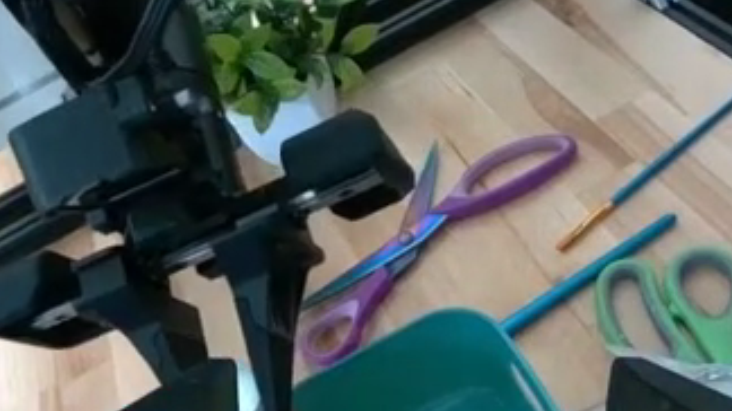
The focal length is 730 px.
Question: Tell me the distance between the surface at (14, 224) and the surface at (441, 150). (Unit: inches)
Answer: 14.0

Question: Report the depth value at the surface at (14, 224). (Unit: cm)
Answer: 59.6

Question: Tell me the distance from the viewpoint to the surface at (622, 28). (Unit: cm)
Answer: 53.8

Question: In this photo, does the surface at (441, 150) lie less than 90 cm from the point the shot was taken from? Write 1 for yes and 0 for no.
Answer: 1

